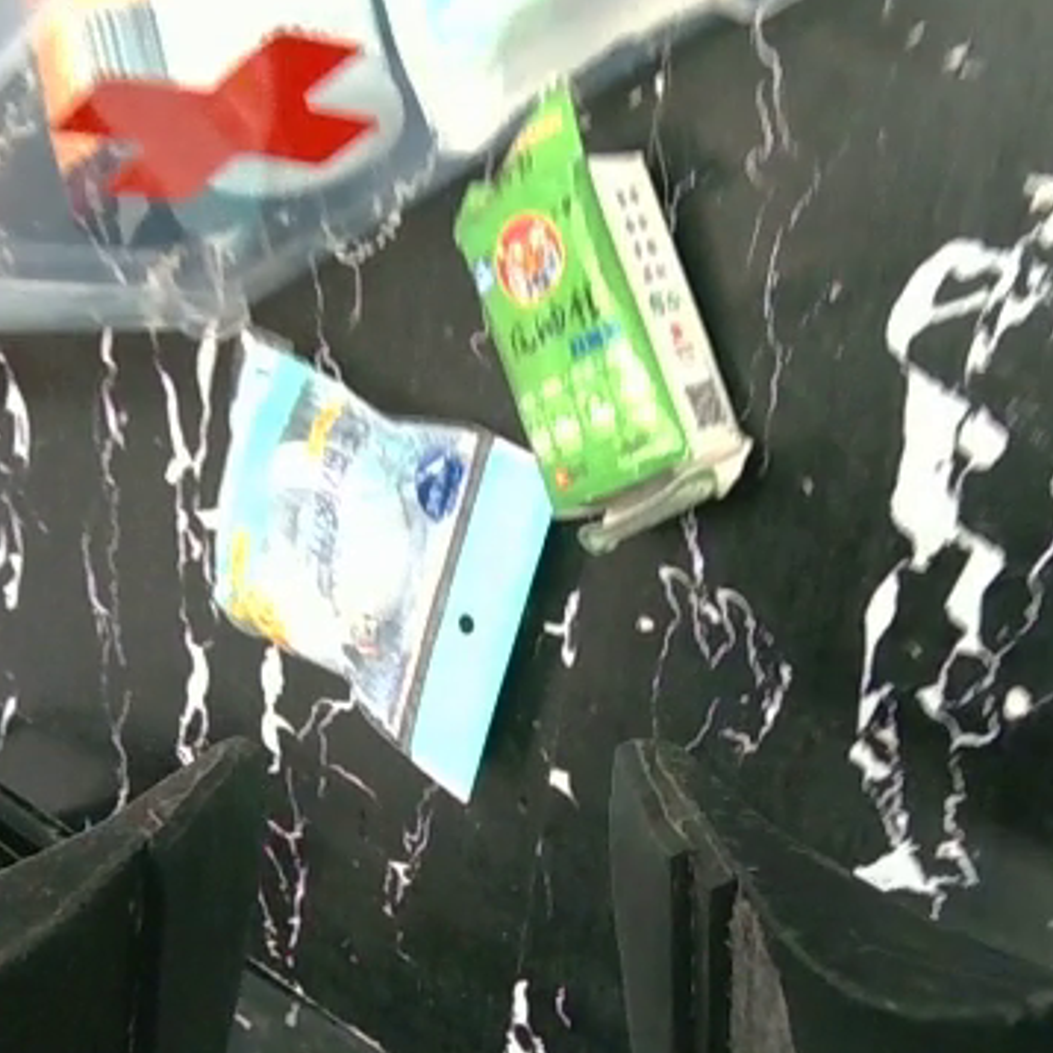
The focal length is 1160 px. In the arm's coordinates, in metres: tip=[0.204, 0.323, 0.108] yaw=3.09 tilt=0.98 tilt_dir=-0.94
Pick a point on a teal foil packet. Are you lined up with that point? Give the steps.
Teal foil packet: at (375, 533)
Where the gripper would land, going straight down: (774, 659)
Error right in the picture ≈ -0.092 m
Error up in the picture ≈ 0.017 m
Picture right, in the arm's axes = (cos(yaw), sin(yaw)) = (cos(3.09), sin(3.09)) = (-0.999, 0.052)
Picture up, in the arm's axes = (-sin(yaw), cos(yaw)) = (-0.052, -0.999)
Move = error right × picture right + error up × picture up = -0.092 × (-0.999, 0.052) + 0.017 × (-0.052, -0.999) = (0.091, -0.022) m
Goal = tip + move = (0.204, 0.323) + (0.091, -0.022) = (0.295, 0.301) m
Distance to move = √(0.091² + (-0.022)²) = 0.094 m
Lined up (within 0.02 m)? 0.094 ≥ 0.02, so no
